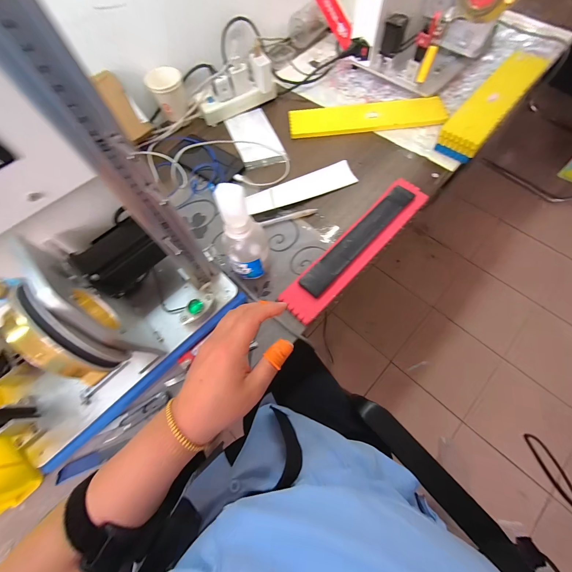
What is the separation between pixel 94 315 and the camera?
0.28 meters

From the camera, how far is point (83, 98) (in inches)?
6.85

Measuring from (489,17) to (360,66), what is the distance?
0.906 feet

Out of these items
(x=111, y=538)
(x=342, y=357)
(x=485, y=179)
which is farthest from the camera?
(x=485, y=179)

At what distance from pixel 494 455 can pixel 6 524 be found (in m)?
1.17

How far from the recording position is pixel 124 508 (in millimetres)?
219

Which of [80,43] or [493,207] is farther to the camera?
[493,207]

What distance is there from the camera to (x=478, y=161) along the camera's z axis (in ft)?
4.86

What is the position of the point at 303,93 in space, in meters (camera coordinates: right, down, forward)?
(0.045, -0.496, 0.660)

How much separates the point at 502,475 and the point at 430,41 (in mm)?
1198

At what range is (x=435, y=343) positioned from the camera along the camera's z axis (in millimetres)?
1006

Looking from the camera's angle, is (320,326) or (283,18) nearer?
(283,18)

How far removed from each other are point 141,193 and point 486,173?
186.3 centimetres

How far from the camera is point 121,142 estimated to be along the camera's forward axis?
8.06 inches

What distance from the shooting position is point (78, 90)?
0.558 ft

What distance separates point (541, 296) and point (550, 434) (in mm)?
617

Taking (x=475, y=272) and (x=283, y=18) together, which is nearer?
(x=283, y=18)

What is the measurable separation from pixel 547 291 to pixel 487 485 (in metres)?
0.83

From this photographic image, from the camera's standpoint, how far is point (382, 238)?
45.4 cm

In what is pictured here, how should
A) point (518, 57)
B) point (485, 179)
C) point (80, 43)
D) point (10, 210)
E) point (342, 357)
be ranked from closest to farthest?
point (10, 210), point (80, 43), point (518, 57), point (342, 357), point (485, 179)

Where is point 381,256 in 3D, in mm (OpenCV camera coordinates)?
(432, -134, 1163)

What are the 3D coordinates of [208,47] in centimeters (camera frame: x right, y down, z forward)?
(-19.7, -60.7, 65.0)

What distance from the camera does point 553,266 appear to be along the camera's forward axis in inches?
42.24
